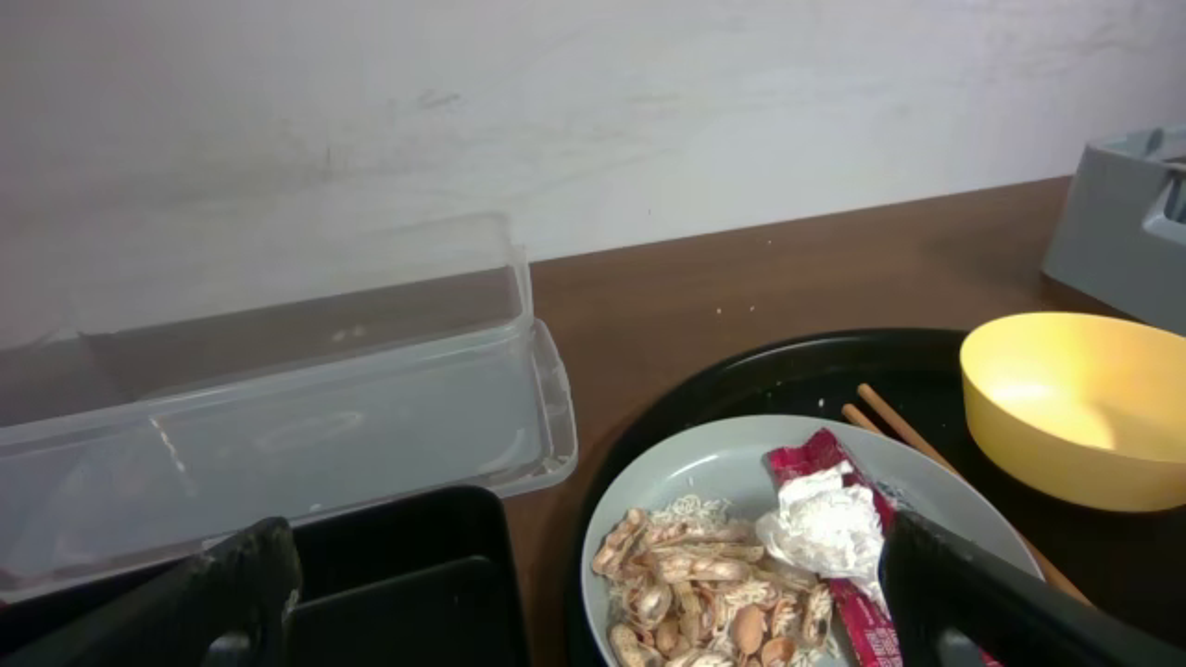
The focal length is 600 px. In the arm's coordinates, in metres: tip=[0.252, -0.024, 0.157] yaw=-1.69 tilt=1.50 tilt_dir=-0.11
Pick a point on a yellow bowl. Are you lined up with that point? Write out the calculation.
Yellow bowl: at (1072, 377)
Going straight down, the gripper lands: below the picture
Error right in the picture ~ 0.260 m
Error up in the picture ~ 0.220 m
Picture right, in the arm's axes = (cos(yaw), sin(yaw)) = (cos(-1.69), sin(-1.69)) = (-0.119, -0.993)
Picture up, in the arm's axes = (-sin(yaw), cos(yaw)) = (0.993, -0.119)
Move = error right * picture right + error up * picture up = 0.260 * (-0.119, -0.993) + 0.220 * (0.993, -0.119) = (0.188, -0.284) m
Goal = tip + move = (0.252, -0.024) + (0.188, -0.284) = (0.440, -0.308) m
Distance to move = sqrt(0.188**2 + (-0.284)**2) = 0.341 m
Lined up (within 0.02 m)? 0.341 >= 0.02, so no
